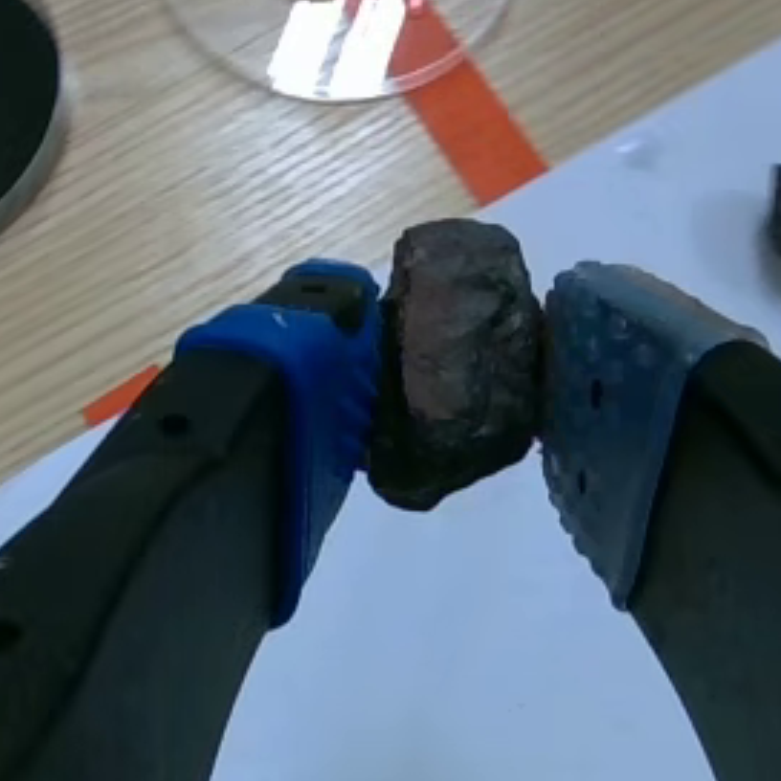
The distance from the camera to the mineral is 12.9 cm.
Width-wise, the mineral comes in at 1.8 cm.
Judging from the image, the mineral is about 3.4 cm long.
